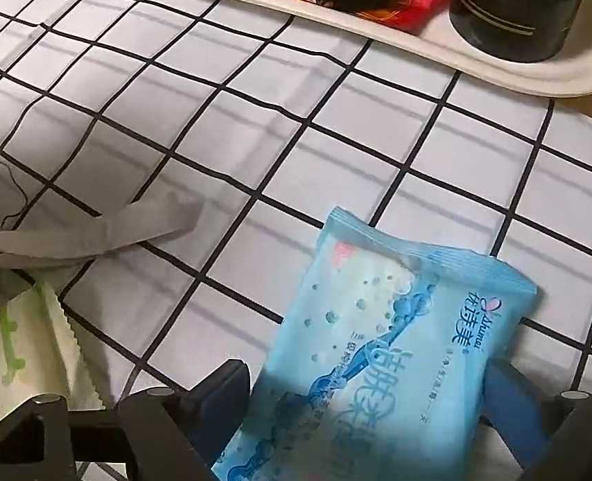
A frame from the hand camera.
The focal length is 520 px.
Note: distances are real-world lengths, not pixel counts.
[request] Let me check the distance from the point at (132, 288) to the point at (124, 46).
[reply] 0.142 meters
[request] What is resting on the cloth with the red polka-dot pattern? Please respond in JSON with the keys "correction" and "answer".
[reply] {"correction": "The cloth does not have red polka dots; it is white with a grid of black lines.", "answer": "A packet with printed writing is among the items resting on it."}
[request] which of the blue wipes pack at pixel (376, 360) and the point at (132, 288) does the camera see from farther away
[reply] the point at (132, 288)
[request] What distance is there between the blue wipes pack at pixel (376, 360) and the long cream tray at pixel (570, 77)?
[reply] 0.168 meters
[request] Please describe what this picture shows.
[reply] The picture shows a light blue printed packet between dark gripper fingers on a white cloth with black grid lines, with a grey strap-like item and a pale green wrapper to the left and part of a cream tray holding a dark round object and something red at the top.
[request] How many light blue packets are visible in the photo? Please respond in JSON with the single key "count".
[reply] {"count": 1}
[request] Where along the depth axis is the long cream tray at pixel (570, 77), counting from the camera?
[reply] 0.211 meters
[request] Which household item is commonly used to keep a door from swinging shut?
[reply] A doorstop.
